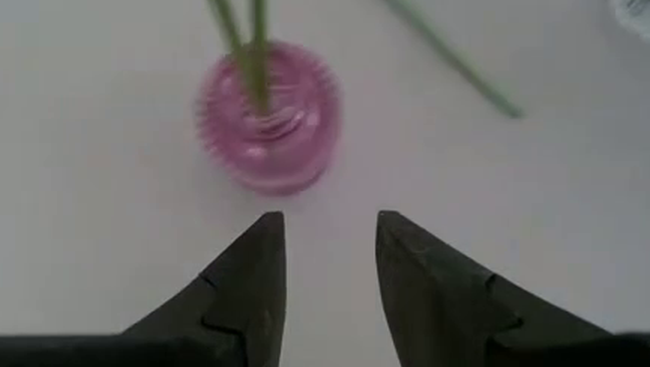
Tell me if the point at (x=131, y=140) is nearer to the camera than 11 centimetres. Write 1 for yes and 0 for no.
0

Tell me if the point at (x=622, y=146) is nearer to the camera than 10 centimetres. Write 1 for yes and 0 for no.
0

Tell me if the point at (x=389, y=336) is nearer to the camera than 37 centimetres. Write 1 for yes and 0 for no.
1

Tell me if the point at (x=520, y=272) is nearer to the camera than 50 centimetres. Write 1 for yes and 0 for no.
1

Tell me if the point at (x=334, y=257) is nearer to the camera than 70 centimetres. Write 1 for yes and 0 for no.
1

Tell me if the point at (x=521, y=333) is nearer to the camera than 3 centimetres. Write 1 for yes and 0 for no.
0

